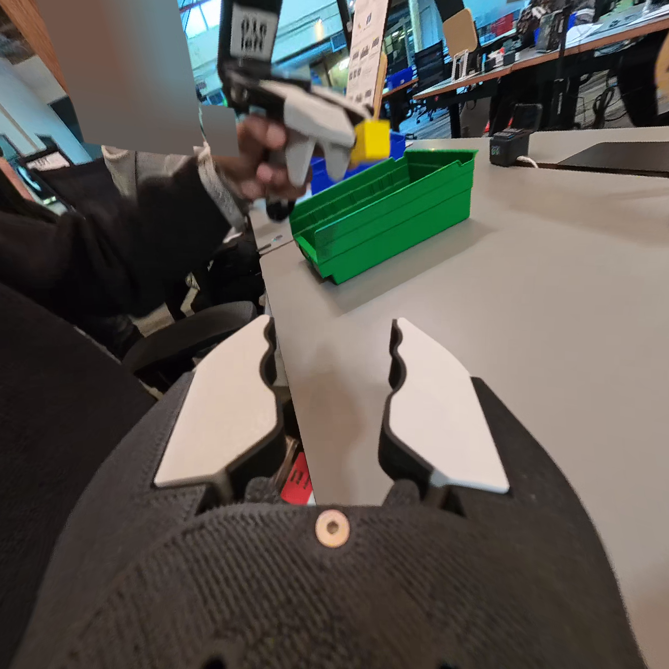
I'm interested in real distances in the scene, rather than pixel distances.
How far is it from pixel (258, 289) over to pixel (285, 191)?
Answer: Approximately 90.5 centimeters.
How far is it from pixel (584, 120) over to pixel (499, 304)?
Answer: Approximately 334.4 centimeters.
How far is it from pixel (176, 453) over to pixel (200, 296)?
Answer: Approximately 119.9 centimeters.
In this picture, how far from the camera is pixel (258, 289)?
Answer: Approximately 114.8 centimeters.
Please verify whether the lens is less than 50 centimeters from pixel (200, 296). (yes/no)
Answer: No.
